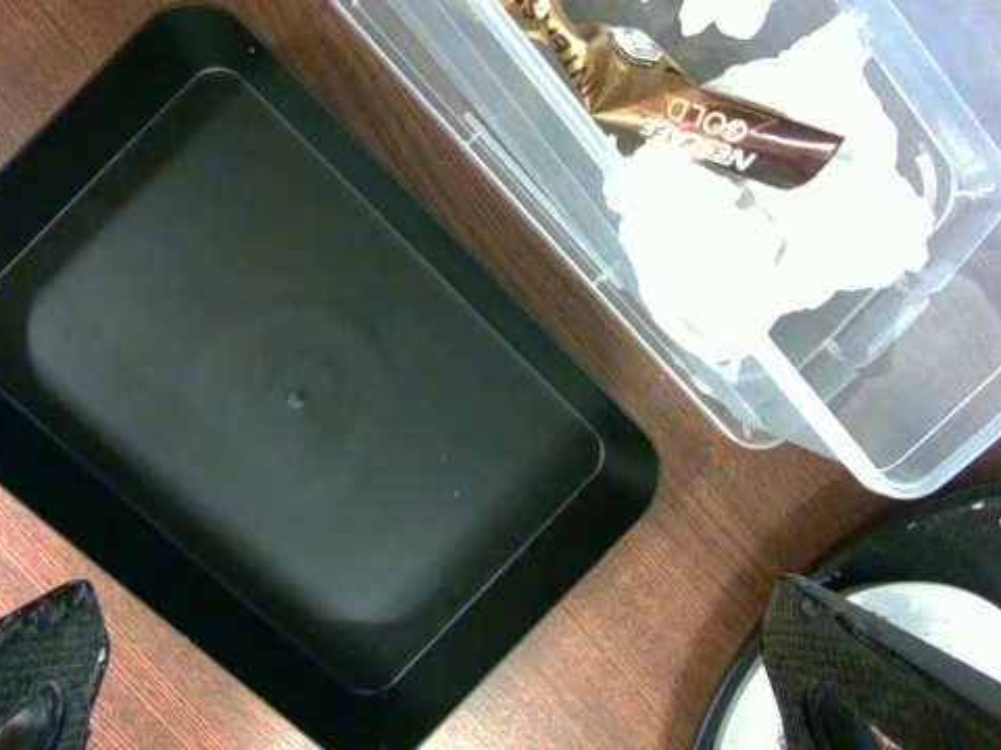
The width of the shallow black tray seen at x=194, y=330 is 19.4 cm.
